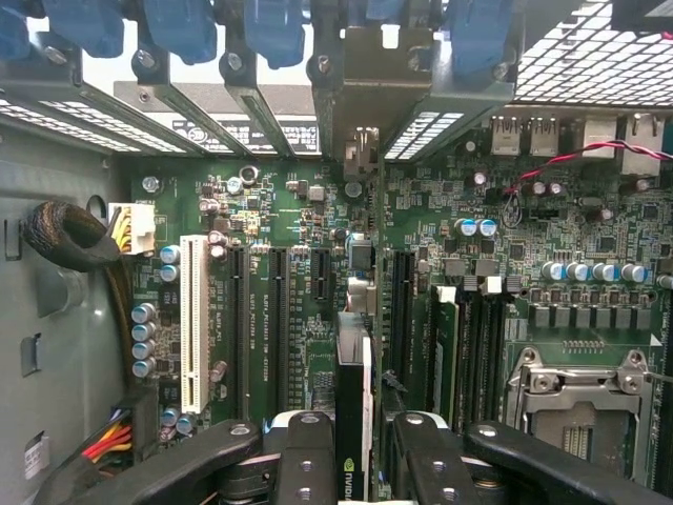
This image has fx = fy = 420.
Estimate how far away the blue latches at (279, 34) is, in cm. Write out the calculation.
Actual size ≈ 1.2 cm
Edge pixels: (245, 34), (304, 34)
Size in pixels = 304 - 245 = 59 px
Depth = focal length · actual size / size in pixels = 420 · 1.2 / 59 = 8.5 cm
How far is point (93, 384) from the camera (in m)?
0.187
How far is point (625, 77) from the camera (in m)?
0.136
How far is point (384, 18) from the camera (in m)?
0.088
